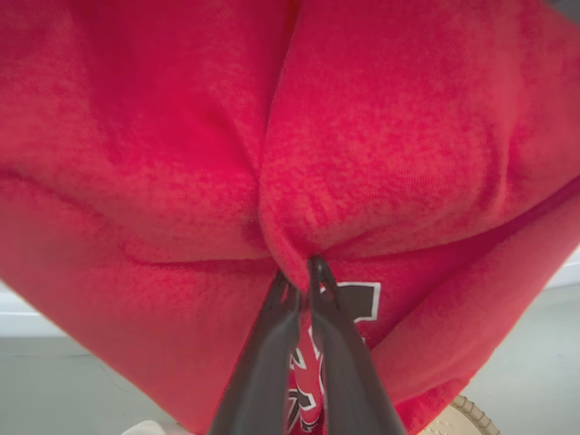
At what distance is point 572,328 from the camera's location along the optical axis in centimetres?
34.8

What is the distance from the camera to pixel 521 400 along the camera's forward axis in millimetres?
315

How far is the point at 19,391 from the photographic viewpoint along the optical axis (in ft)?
1.03

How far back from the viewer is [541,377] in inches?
12.79

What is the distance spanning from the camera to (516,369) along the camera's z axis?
328mm

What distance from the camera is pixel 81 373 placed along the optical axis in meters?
0.32

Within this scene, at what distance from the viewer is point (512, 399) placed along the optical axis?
1.034ft

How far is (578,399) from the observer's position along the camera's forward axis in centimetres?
31.5
